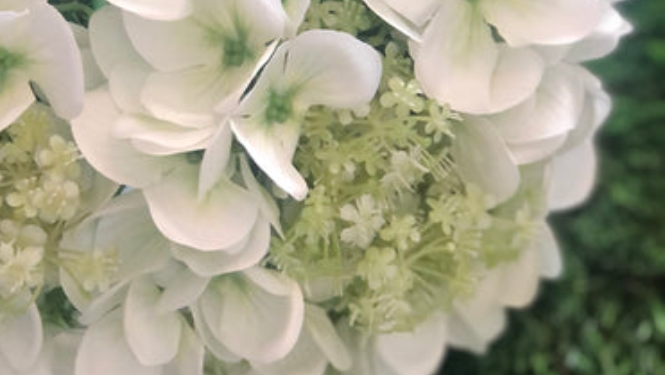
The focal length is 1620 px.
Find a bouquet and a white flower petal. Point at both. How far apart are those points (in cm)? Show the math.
Bouquet: pixel (214, 87), depth ~ 32.0 cm
White flower petal: pixel (201, 210), depth ~ 31.5 cm
Difference in the image plane ~ 2.4 cm
Depth difference = 32.0 - 31.5 = 0.5 cm
Total distance = sqrt(difference in the image plane**2 + depth difference**2) = sqrt(2.4**2 + 0.5**2) = 2.5 cm
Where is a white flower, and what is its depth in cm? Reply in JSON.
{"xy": [486, 0], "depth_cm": 32.6}
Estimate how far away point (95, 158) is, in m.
0.313
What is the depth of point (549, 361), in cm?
45.2
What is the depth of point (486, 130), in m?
0.328
